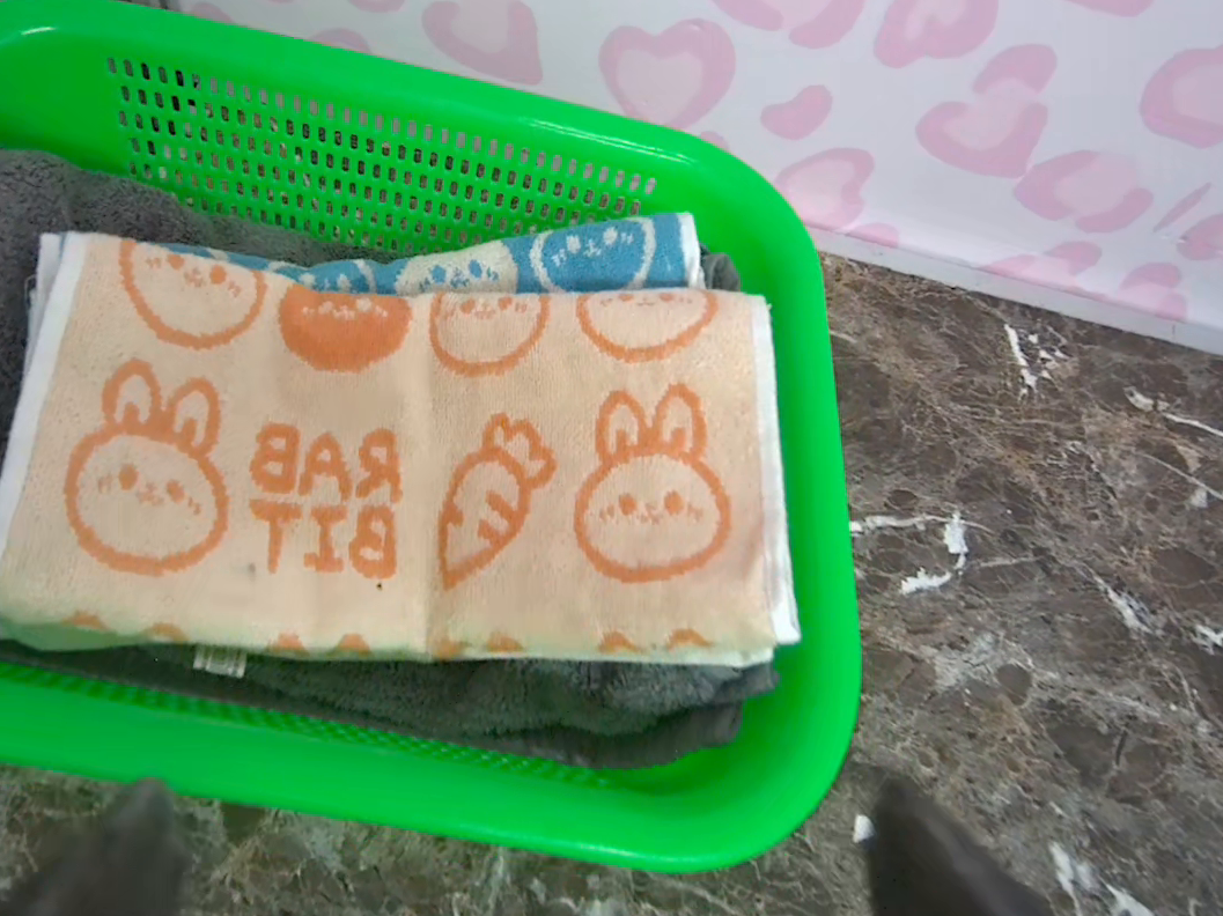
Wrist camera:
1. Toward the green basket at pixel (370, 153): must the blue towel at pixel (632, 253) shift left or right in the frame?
left
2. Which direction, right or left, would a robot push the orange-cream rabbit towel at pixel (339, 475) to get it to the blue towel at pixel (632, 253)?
right
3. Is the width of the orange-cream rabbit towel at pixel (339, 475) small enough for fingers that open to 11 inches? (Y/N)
Y
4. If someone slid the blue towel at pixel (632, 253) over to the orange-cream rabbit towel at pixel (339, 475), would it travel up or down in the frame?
down
